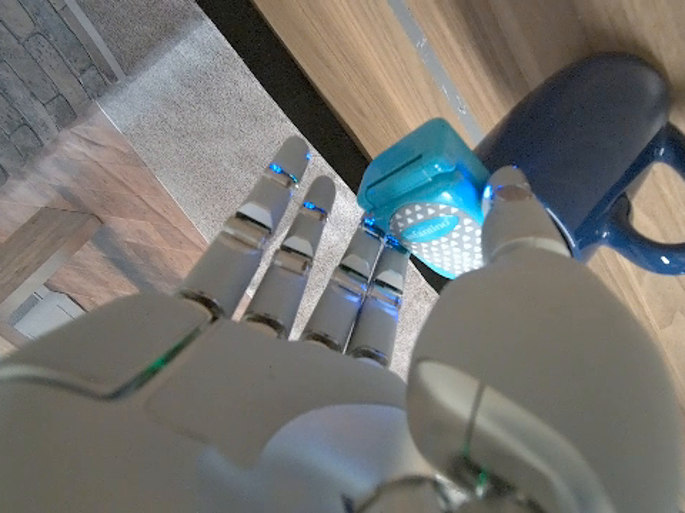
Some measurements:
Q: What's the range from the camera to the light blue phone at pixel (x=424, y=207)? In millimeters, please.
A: 130 millimeters.
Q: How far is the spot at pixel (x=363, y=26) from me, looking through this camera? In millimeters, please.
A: 307 millimeters.
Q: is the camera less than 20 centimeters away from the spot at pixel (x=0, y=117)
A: No.
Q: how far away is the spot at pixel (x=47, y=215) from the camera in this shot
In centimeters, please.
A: 38.9 centimeters.
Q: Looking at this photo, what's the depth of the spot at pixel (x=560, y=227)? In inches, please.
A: 5.0 inches.
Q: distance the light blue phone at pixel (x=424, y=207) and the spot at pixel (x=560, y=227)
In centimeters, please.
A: 5.9 centimeters.
